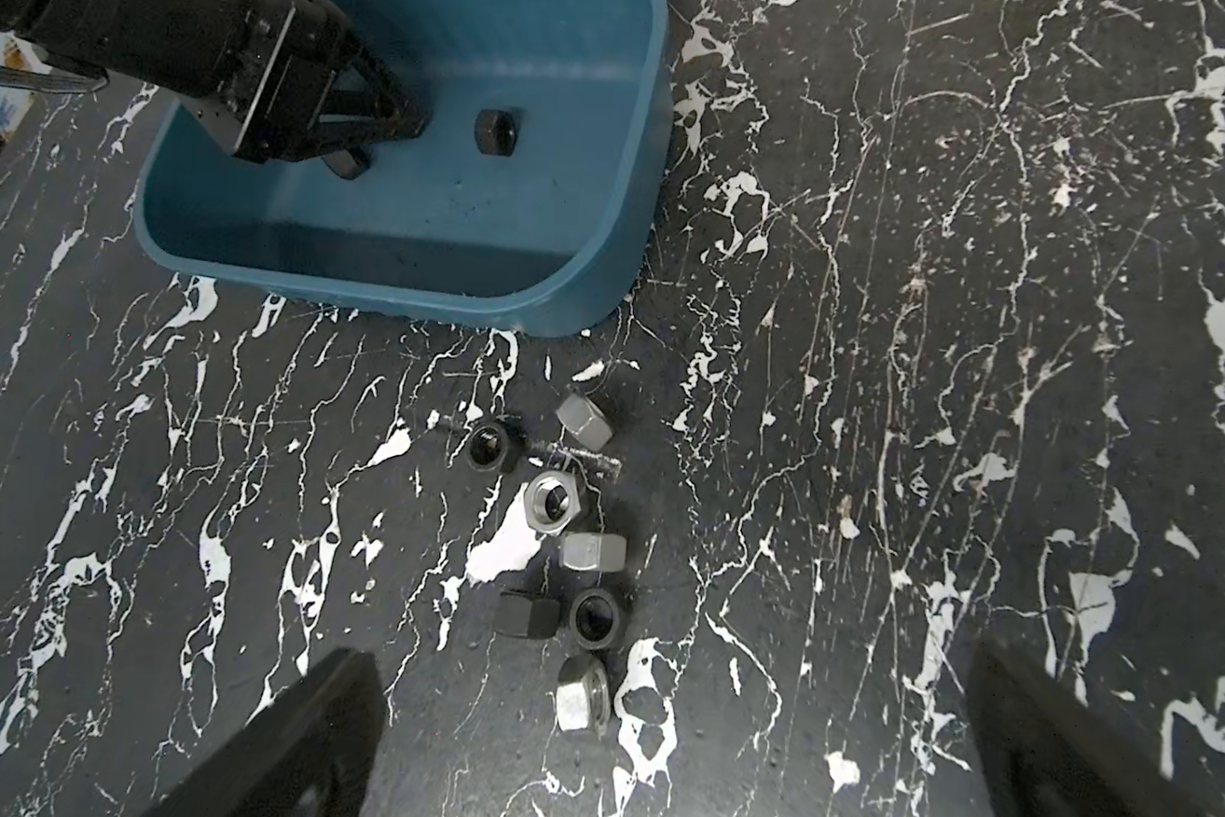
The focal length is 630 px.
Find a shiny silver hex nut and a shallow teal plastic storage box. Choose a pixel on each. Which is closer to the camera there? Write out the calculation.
Shiny silver hex nut: pixel (582, 696), depth ≈ 22.0 cm
Shallow teal plastic storage box: pixel (463, 237), depth ≈ 31.9 cm
Depths: 22.0 < 31.9
Closer to the camera: shiny silver hex nut
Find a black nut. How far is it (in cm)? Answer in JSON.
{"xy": [494, 129], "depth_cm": 31.6}
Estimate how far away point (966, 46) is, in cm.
29.0
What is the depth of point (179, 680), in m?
0.280
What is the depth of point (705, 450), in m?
0.258
